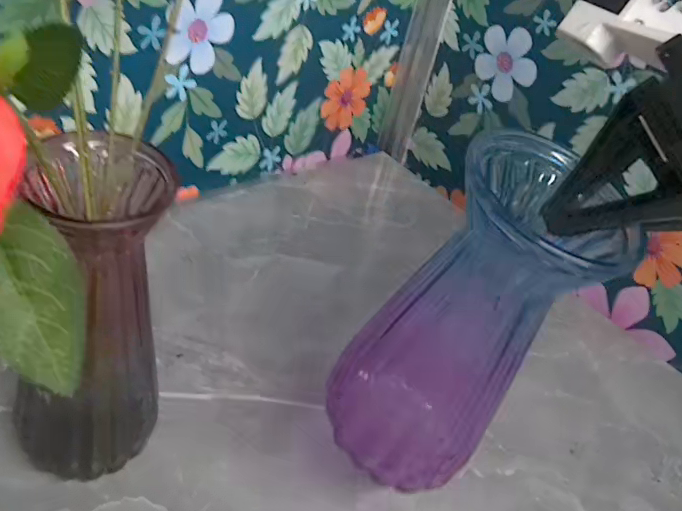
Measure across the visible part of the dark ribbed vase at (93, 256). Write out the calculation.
Actual size ≈ 22.8 cm
Opposite edges: (74, 479), (105, 133)
Apparent size = √((105 − 74)² + (479 − 133)²) = 347 px
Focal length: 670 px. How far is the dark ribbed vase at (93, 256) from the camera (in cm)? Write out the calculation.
Distance from the camera = focal length × actual size / apparent size = 670 × 22.8 / 347 = 44.0 cm
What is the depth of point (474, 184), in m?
0.381
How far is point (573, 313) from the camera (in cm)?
75.3
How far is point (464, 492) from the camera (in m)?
0.534
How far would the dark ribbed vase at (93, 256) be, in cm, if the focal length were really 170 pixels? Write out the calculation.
Distance from the camera = focal length × actual size / apparent size = 170 × 22.8 / 347 = 11.2 cm
